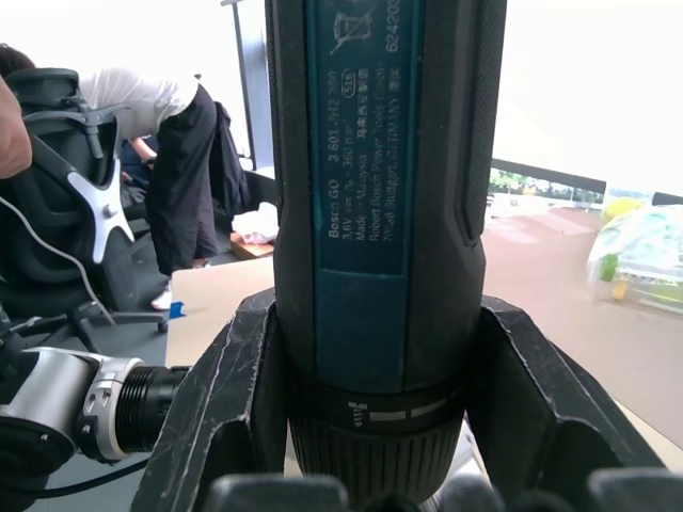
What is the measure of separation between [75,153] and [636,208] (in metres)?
1.40

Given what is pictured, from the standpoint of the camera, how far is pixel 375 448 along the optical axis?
0.241 ft

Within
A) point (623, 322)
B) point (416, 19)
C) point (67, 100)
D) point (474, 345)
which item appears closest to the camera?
point (416, 19)

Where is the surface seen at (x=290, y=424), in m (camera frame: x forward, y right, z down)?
(0.088, -0.011, 0.036)

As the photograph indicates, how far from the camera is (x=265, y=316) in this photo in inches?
2.91

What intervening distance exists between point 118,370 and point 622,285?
532mm

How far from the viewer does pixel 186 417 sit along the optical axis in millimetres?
58

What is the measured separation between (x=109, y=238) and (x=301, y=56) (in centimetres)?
152.4

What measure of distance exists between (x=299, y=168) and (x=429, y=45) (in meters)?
0.02

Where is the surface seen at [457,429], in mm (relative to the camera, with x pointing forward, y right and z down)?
(81, 23, 35)

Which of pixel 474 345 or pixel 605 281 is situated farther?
pixel 605 281

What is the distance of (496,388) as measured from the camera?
6.9 cm

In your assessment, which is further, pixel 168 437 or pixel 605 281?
pixel 605 281

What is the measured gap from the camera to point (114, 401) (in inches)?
9.90

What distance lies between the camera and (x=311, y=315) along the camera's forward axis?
0.221ft

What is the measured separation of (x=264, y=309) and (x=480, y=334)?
0.04 metres

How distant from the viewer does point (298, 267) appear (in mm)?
66

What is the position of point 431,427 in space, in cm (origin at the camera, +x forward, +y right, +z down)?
(7.4, 1.6, 3.1)

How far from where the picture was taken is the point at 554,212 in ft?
2.75

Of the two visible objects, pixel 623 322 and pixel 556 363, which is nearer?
pixel 556 363

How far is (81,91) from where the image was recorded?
1.32 metres

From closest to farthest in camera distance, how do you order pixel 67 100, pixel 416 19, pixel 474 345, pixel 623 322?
pixel 416 19
pixel 474 345
pixel 623 322
pixel 67 100

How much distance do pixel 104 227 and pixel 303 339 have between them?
1.47 metres
